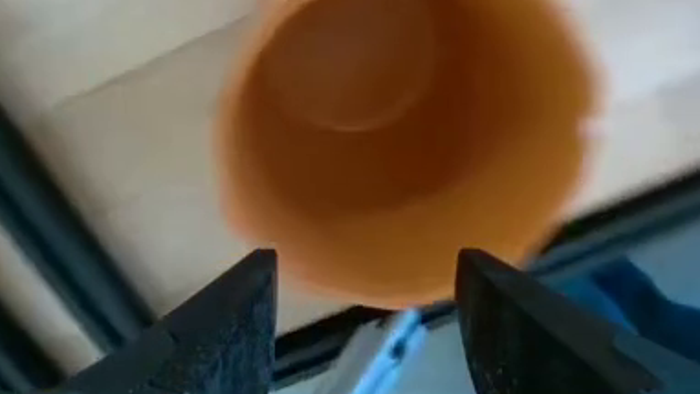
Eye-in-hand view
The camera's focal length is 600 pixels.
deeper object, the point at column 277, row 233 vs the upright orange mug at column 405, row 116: upright orange mug at column 405, row 116
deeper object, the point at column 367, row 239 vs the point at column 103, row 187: point at column 103, row 187
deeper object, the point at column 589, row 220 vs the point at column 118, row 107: point at column 589, row 220
